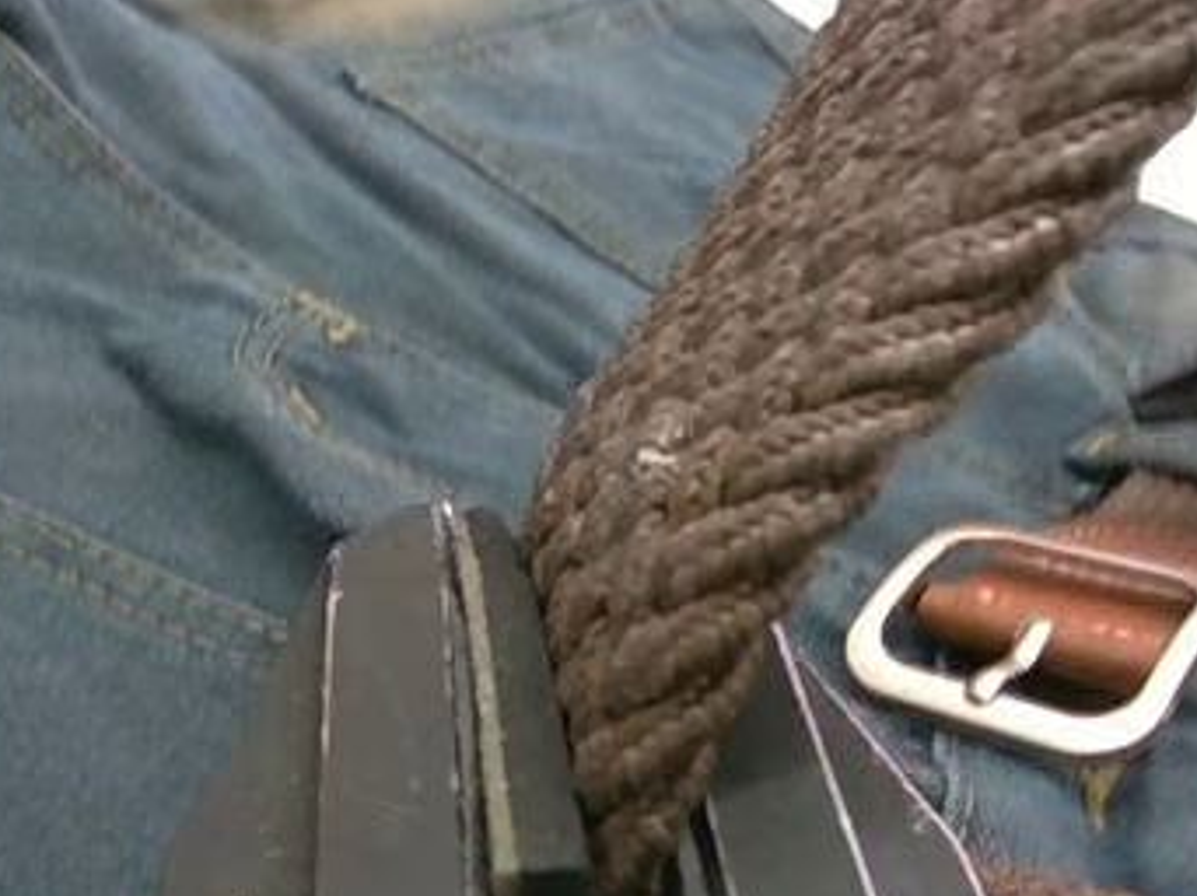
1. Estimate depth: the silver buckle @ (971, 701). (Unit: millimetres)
I'd say 196 millimetres.
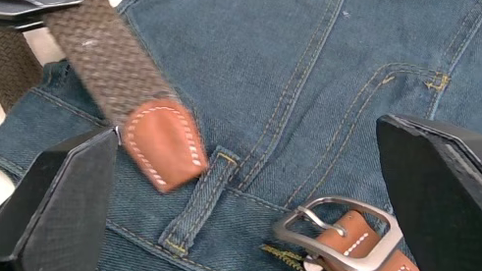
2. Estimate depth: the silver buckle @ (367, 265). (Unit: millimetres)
I'd say 147 millimetres.
